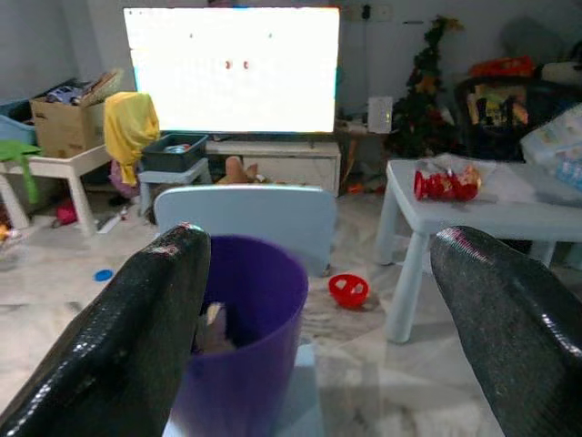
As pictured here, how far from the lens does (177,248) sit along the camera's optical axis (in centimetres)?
8.0

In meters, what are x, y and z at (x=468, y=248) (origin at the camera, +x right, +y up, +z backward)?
(0.040, -0.008, -0.083)

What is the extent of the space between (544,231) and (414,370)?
0.525 meters

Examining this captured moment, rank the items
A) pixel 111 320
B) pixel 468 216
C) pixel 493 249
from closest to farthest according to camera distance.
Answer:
1. pixel 111 320
2. pixel 493 249
3. pixel 468 216

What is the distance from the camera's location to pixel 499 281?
0.232 feet

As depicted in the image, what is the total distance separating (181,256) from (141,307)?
0.060ft

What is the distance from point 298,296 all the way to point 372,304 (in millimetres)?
842

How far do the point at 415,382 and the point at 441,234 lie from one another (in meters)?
1.110

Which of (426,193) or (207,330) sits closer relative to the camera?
(207,330)

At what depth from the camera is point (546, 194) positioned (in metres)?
1.084

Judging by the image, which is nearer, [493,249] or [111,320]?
[111,320]

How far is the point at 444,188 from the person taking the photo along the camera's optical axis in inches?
40.97

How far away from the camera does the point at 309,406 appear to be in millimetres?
705

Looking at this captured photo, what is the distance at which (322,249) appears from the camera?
30.25 inches

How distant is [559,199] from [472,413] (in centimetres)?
64.1

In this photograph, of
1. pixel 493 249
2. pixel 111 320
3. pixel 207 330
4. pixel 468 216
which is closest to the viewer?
pixel 111 320

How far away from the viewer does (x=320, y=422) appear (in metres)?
0.678

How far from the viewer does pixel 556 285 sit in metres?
0.067

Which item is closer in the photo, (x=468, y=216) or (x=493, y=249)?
(x=493, y=249)

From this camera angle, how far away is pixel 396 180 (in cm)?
122.1

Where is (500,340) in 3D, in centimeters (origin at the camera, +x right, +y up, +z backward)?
(4.1, -2.5, -7.1)

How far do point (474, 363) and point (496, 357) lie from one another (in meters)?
0.011

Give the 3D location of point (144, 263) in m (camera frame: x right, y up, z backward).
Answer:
(-0.028, -0.010, -0.070)
